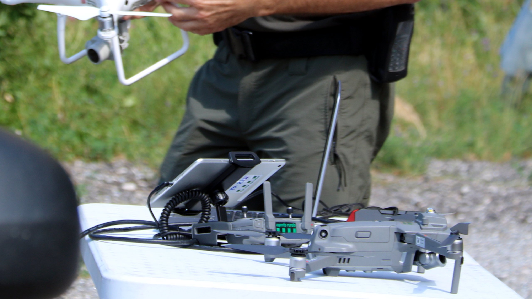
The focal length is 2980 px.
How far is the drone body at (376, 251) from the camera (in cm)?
413.9
